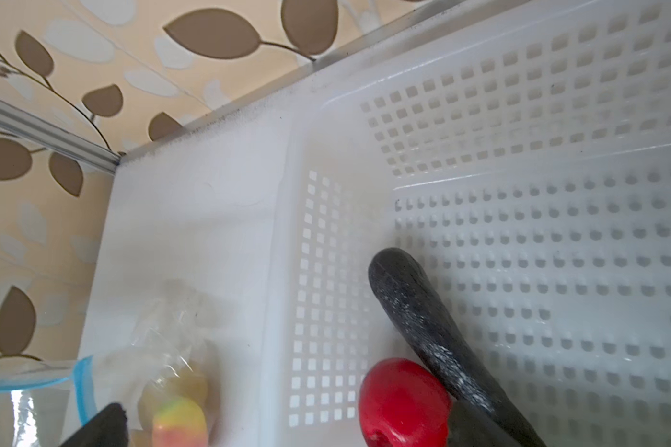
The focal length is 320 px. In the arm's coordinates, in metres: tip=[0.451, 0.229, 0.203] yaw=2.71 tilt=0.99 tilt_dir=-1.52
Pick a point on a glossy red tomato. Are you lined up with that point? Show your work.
Glossy red tomato: pixel (406, 403)
Spot straight below the gripper: (412, 395)
Error right in the picture: about -0.004 m
Error up in the picture: about -0.004 m
Picture right, in the arm's axes = (cos(yaw), sin(yaw)) = (cos(2.71), sin(2.71)) = (-0.908, 0.418)
Picture up, in the arm's axes = (-sin(yaw), cos(yaw)) = (-0.418, -0.908)
Move = error right * picture right + error up * picture up = -0.004 * (-0.908, 0.418) + (-0.004) * (-0.418, -0.908) = (0.005, 0.002) m
Target = tip + move = (0.451, 0.229) + (0.005, 0.002) = (0.456, 0.231) m
Distance to move = sqrt(0.005^2 + 0.002^2) = 0.005 m
Lined up (within 0.02 m)? 0.005 < 0.02, so yes
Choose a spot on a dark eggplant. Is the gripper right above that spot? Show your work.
Dark eggplant: pixel (422, 319)
Spot straight below the gripper: (412, 395)
Error right in the picture: about 0.009 m
Error up in the picture: about 0.044 m
Picture right, in the arm's axes = (cos(yaw), sin(yaw)) = (cos(2.71), sin(2.71)) = (-0.908, 0.418)
Picture up, in the arm's axes = (-sin(yaw), cos(yaw)) = (-0.418, -0.908)
Move = error right * picture right + error up * picture up = 0.009 * (-0.908, 0.418) + 0.044 * (-0.418, -0.908) = (-0.027, -0.036) m
Target = tip + move = (0.451, 0.229) + (-0.027, -0.036) = (0.424, 0.193) m
Distance to move = sqrt((-0.027)^2 + (-0.036)^2) = 0.045 m
Lined up (within 0.02 m)? 0.045 >= 0.02, so no
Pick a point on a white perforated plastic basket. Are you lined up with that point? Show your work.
White perforated plastic basket: pixel (530, 153)
Spot straight below the gripper: (412, 395)
Error right in the picture: about 0.091 m
Error up in the picture: about 0.146 m
Picture right, in the arm's axes = (cos(yaw), sin(yaw)) = (cos(2.71), sin(2.71)) = (-0.908, 0.418)
Picture up, in the arm's axes = (-sin(yaw), cos(yaw)) = (-0.418, -0.908)
Move = error right * picture right + error up * picture up = 0.091 * (-0.908, 0.418) + 0.146 * (-0.418, -0.908) = (-0.144, -0.095) m
Target = tip + move = (0.451, 0.229) + (-0.144, -0.095) = (0.307, 0.134) m
Distance to move = sqrt((-0.144)^2 + (-0.095)^2) = 0.173 m
Lined up (within 0.02 m)? 0.173 >= 0.02, so no
